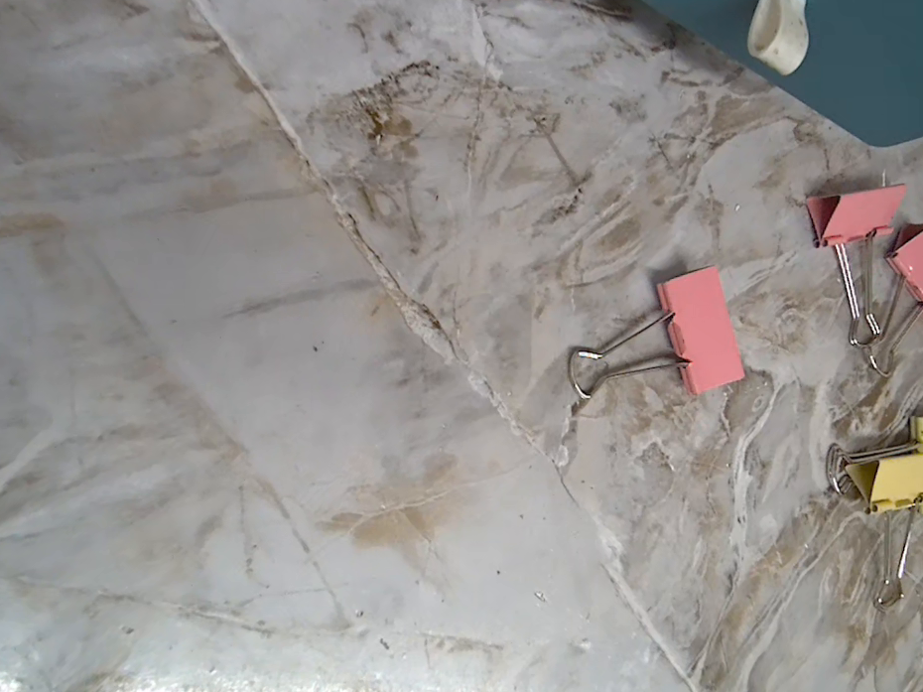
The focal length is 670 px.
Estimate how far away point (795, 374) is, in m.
0.342
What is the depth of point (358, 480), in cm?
25.4
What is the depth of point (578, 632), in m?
0.288
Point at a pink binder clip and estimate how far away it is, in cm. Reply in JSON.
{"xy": [706, 358], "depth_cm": 30.2}
